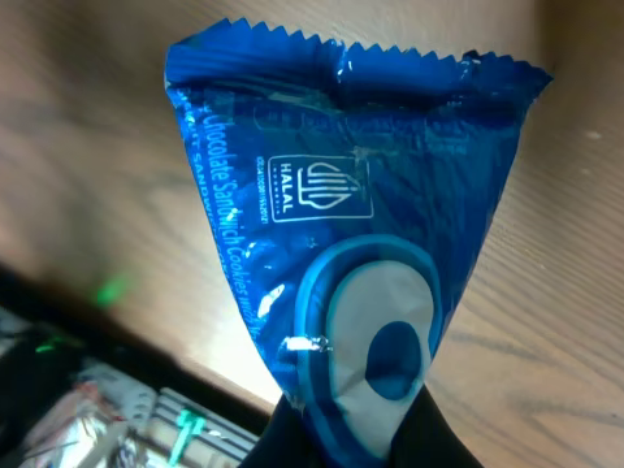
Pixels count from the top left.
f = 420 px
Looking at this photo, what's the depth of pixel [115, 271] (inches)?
About 13.9 inches.
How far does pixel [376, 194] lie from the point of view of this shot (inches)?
Roughly 2.6 inches from the viewpoint.
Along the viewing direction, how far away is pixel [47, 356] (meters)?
It's roughly 0.380 meters from the lens.
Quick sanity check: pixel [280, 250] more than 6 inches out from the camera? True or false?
false
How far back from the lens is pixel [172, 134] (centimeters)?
Approximately 26.4 centimeters.
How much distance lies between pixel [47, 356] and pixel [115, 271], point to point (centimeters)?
The distance is about 10.7 centimeters.
